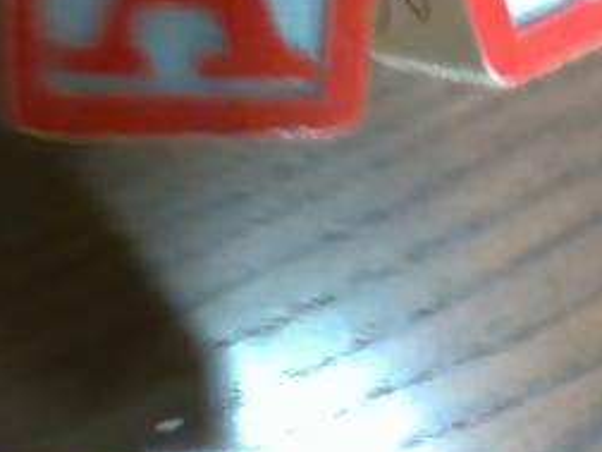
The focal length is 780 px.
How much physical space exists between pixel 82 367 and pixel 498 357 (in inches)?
2.38

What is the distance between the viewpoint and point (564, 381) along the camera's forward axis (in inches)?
4.81

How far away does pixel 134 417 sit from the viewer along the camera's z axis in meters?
0.102

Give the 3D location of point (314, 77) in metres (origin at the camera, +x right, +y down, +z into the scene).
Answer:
(0.001, -0.012, 0.063)

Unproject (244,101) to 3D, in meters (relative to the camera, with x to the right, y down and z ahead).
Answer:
(-0.005, -0.010, 0.062)

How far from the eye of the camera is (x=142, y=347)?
0.100m

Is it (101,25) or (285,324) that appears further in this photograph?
(285,324)

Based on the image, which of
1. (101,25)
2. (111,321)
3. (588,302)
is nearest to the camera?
(101,25)

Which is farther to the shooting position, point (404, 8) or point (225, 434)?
point (225, 434)

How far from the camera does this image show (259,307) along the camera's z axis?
10.3 centimetres

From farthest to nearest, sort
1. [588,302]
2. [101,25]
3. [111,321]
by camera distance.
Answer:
1. [588,302]
2. [111,321]
3. [101,25]

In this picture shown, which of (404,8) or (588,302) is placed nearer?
(404,8)

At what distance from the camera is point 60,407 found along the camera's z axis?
3.88 inches

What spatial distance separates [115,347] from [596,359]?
7.3 centimetres

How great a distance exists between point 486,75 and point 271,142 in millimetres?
33

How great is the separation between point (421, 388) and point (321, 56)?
6.6 cm

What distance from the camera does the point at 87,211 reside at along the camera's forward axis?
93 mm

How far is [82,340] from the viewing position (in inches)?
3.82

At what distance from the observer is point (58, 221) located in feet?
0.303

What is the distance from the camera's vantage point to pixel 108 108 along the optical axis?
60mm

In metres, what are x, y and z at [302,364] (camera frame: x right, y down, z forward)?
(0.000, 0.019, 0.108)

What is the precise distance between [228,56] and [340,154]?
1.66 inches
